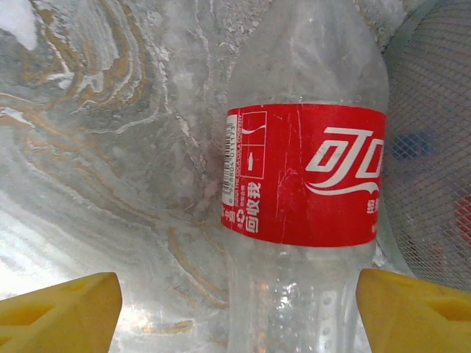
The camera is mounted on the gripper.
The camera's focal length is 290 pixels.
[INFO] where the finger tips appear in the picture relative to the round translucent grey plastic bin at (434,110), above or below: below
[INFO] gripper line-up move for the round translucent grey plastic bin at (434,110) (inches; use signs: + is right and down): [3.4, -1.8]
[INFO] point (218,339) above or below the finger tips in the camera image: below
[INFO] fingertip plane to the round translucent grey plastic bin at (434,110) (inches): 2.2
